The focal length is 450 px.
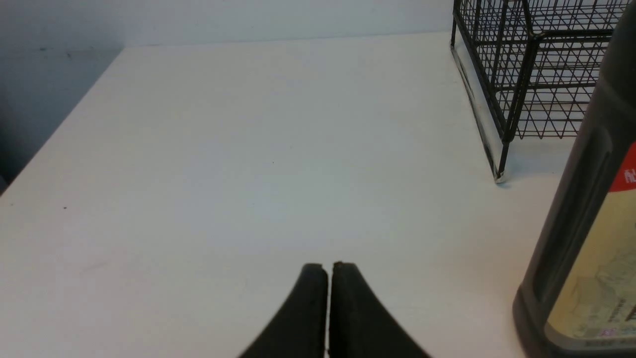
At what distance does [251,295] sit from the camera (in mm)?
287

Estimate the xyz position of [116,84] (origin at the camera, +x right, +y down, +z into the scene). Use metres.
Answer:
(-0.231, -0.113, 0.509)

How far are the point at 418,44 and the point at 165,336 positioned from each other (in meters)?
0.450

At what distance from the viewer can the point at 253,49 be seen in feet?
1.863

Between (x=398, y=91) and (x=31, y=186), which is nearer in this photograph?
(x=31, y=186)

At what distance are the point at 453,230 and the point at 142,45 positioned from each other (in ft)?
1.552

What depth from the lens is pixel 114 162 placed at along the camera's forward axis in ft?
1.309

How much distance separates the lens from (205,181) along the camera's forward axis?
374 mm

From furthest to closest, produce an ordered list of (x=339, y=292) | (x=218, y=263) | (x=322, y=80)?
(x=322, y=80) → (x=218, y=263) → (x=339, y=292)

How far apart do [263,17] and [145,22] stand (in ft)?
0.489

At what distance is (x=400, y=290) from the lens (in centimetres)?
28.5

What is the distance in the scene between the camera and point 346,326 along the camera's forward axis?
0.281 ft

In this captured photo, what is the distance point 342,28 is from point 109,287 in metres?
0.419

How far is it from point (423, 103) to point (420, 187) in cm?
13.1

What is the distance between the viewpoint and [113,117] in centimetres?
45.6

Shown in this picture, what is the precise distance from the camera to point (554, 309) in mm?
212

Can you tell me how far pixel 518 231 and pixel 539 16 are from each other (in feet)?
1.138

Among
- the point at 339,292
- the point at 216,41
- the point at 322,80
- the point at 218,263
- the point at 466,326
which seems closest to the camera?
the point at 339,292

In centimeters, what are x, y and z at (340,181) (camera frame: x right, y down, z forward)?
(1.6, -0.2, 36.8)

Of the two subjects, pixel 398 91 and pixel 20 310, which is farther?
pixel 398 91

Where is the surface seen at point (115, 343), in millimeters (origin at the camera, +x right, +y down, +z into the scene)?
(-120, 93, 265)

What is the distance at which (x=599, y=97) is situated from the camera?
0.162 meters

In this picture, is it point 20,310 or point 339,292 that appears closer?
point 339,292
